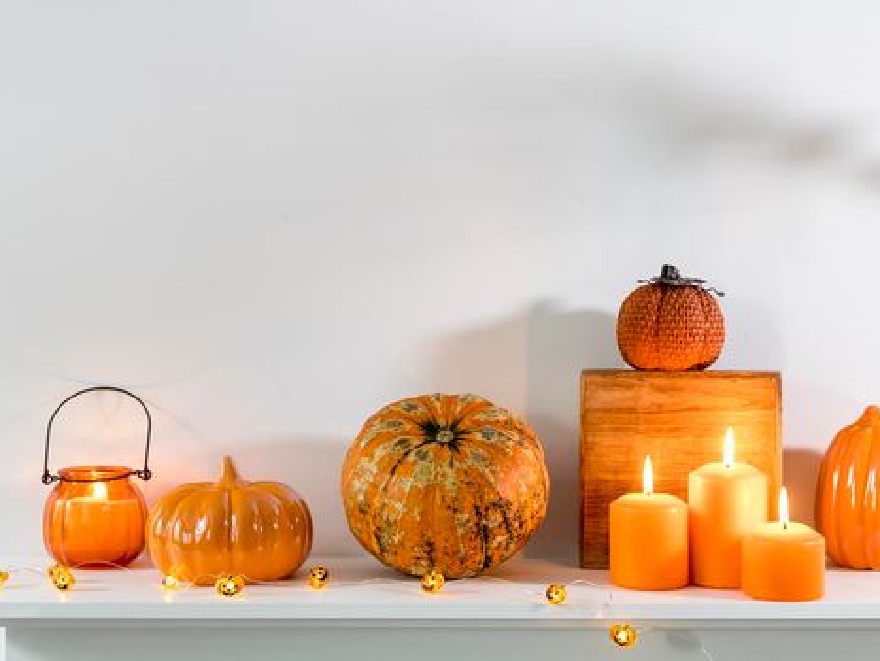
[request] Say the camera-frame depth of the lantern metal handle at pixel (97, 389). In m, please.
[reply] 1.886
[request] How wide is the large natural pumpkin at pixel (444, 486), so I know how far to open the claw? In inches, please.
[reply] 6.9
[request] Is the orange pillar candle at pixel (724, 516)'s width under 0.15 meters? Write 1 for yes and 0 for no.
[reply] 1
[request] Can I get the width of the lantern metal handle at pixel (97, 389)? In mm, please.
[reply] 99
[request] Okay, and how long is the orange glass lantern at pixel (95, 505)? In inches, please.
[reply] 6.3
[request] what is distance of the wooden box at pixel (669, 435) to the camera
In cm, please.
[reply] 180.1
